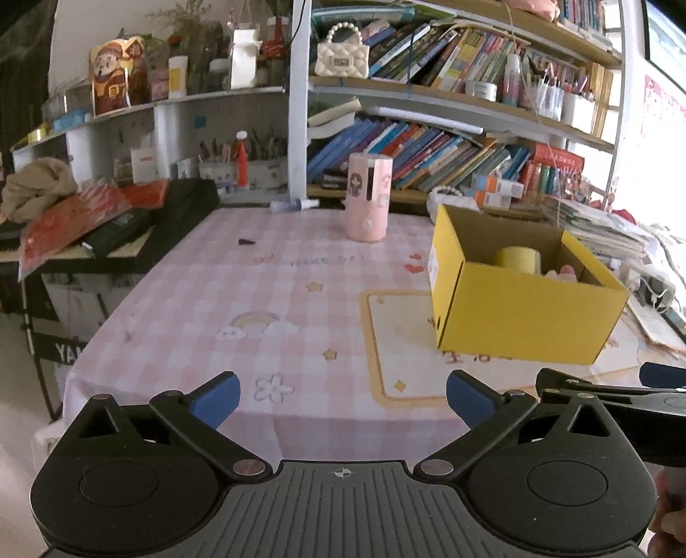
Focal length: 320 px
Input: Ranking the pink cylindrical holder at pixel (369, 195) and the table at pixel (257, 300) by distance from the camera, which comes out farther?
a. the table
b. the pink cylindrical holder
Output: b. the pink cylindrical holder
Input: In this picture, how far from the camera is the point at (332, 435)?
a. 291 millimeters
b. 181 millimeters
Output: a. 291 millimeters
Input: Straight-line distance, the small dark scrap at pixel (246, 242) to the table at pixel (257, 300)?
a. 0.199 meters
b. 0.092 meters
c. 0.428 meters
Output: a. 0.199 meters
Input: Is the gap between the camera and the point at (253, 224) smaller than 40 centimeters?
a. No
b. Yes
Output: a. No
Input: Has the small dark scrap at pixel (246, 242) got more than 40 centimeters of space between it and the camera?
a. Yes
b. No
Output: a. Yes
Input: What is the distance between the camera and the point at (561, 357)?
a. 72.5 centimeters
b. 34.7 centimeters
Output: b. 34.7 centimeters
